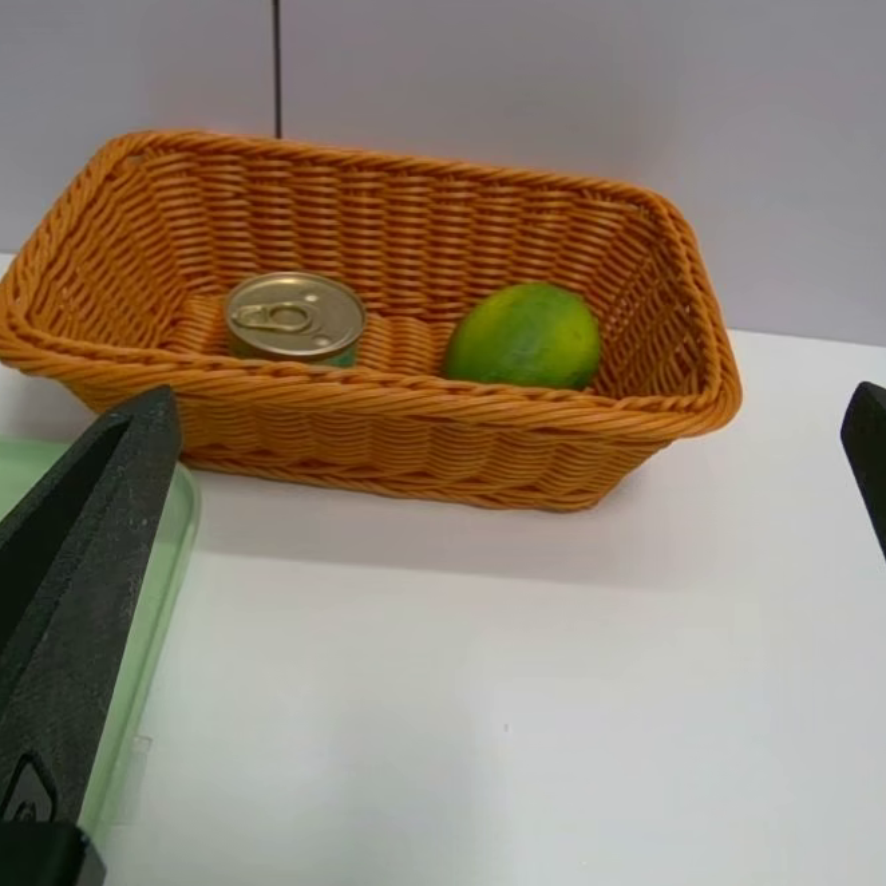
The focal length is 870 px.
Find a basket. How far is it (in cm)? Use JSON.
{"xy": [192, 212], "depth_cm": 46.5}
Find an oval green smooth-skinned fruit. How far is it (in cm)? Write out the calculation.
Pixel: (525, 341)
Edge pixels: (456, 326), (600, 340)
Size in the image = sqrt((600 - 456)**2 + (340 - 326)**2) = 145 px
Physical size ~ 6.6 cm
Depth = focal length * physical size / size in the image = 870 * 6.6 / 145 = 39.6 cm
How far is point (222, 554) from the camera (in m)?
0.379
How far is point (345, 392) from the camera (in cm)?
32.3
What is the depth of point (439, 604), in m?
0.372
